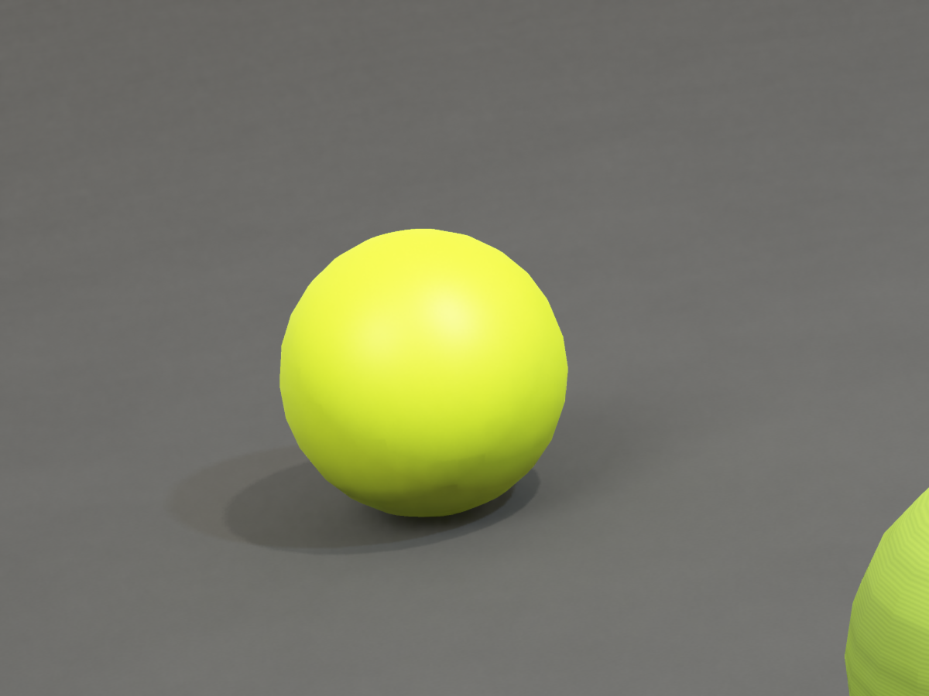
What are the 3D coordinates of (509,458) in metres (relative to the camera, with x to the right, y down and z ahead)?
(0.010, 0.025, 0.510)

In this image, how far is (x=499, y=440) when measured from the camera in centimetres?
50.5

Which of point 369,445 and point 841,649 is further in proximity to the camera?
point 369,445

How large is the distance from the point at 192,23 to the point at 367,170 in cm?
63.0

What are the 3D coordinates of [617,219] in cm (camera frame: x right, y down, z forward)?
(5.3, -4.5, 79.4)

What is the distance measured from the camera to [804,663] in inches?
16.74

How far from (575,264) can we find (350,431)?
25.1 centimetres

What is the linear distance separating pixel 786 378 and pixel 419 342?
0.133m

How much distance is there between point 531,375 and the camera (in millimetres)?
507

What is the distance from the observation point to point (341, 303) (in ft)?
1.660

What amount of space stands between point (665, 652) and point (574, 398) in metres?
0.171

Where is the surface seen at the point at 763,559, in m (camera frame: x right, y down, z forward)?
(0.062, 0.044, 0.477)

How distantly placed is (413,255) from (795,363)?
0.453ft

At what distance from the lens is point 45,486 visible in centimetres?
60.4

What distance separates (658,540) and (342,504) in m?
0.091

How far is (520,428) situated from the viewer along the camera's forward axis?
508mm

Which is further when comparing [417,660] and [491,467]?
[491,467]

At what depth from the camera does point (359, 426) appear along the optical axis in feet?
1.645

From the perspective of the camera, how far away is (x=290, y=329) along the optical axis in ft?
1.704

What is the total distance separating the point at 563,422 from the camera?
586mm
